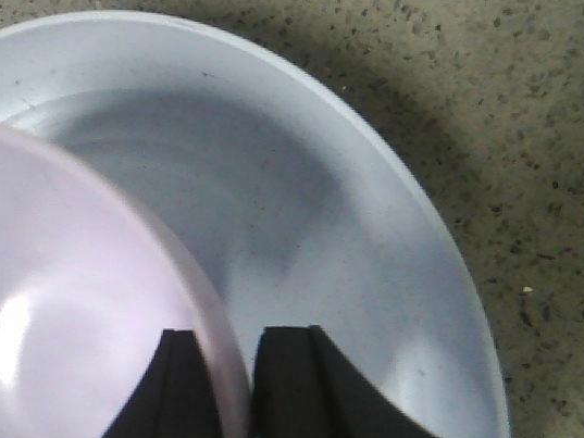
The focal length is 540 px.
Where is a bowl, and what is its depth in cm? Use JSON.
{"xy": [40, 285], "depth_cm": 15.8}
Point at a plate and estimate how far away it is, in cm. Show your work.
Location: (309, 225)
Edges: (5, 29), (501, 377)
Size in pixels = √((501 - 5)² + (377 - 29)²) = 606 px
Real size ≈ 16.6 cm
Distance from the camera = focal length × real size / size in pixels = 540 × 16.6 / 606 = 14.8 cm
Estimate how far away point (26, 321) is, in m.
0.161
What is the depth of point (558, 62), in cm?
15.2
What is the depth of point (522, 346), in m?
0.149
